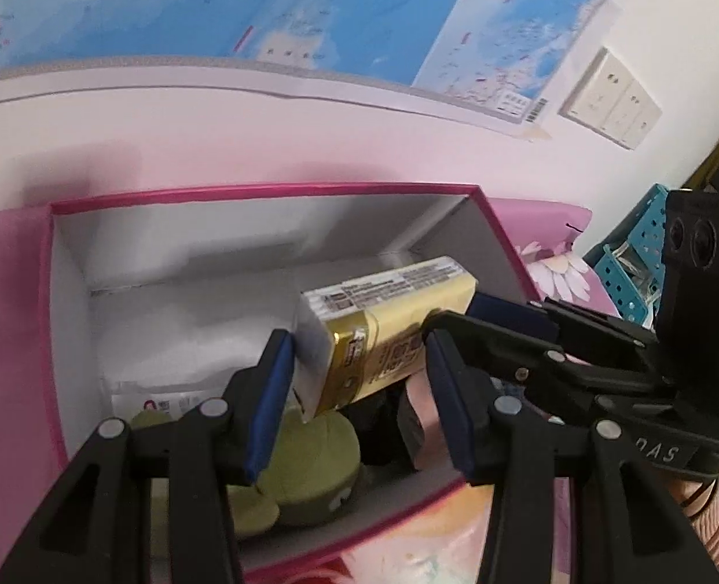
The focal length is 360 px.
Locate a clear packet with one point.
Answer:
[159,396]

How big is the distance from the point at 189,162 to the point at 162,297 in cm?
9.1

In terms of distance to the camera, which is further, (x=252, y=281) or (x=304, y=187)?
(x=252, y=281)

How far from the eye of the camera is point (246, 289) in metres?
0.243

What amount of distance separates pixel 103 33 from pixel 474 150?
29.6 cm

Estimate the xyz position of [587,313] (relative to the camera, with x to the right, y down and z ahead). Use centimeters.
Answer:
(12.4, 1.5, 16.6)

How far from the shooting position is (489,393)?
0.275ft

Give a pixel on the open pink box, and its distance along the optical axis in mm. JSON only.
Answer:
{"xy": [257, 190], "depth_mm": 172}

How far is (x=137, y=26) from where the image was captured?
10.8 centimetres

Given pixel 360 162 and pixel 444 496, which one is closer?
pixel 444 496

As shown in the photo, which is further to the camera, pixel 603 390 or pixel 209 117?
pixel 209 117

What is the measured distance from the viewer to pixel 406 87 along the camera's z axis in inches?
8.07

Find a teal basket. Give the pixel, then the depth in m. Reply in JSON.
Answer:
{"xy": [616, 272], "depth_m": 0.726}

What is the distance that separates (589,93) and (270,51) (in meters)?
0.301

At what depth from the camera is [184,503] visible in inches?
1.87

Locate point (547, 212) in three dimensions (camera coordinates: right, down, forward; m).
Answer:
(0.251, -0.100, 0.418)

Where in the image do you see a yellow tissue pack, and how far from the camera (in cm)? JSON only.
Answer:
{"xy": [385, 326], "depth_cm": 11.3}

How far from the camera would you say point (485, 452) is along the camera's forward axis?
6.7cm

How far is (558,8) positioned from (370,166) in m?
0.200

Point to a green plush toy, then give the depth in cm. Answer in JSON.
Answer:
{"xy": [315, 459], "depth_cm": 15.0}

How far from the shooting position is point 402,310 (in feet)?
0.382

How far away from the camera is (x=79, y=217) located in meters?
0.130
